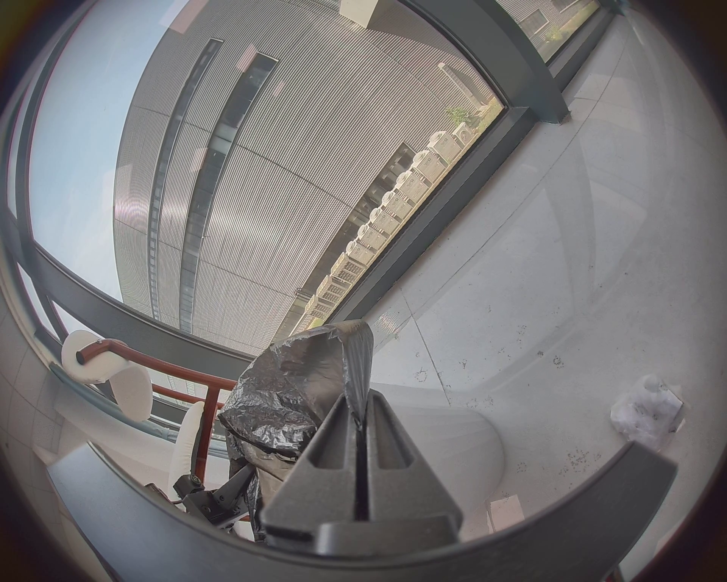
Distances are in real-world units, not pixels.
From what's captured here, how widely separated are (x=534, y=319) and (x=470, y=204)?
36.2cm

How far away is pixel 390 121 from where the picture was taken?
1.367 feet

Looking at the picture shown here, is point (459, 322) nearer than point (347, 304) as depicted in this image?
Yes

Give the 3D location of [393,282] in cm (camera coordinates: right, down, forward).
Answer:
(9.7, -2.6, 61.5)

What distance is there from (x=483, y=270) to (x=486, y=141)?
1.306 ft

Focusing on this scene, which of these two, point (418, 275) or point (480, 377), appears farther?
point (418, 275)

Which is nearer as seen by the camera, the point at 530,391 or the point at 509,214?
the point at 530,391

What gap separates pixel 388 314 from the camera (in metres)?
0.592

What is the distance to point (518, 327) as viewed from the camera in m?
0.281

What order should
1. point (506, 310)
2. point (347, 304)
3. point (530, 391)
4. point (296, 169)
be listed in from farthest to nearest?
point (347, 304), point (296, 169), point (506, 310), point (530, 391)

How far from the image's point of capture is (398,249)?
1.911 feet

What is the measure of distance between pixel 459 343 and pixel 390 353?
0.199 m

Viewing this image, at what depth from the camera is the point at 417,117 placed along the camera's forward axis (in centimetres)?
41.2

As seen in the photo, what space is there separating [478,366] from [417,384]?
143 millimetres

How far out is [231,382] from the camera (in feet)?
1.221

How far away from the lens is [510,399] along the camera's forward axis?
0.803ft

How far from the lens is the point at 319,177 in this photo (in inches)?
19.48

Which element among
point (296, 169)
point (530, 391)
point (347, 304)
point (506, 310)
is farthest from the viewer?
point (347, 304)

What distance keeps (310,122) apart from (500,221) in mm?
530

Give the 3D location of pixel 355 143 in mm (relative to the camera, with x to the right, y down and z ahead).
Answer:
(-20, -396, 450)

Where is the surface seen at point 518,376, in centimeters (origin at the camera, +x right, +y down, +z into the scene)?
(25.3, 13.9, 25.0)

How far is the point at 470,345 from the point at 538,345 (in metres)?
0.128

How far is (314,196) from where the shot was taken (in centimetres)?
52.8
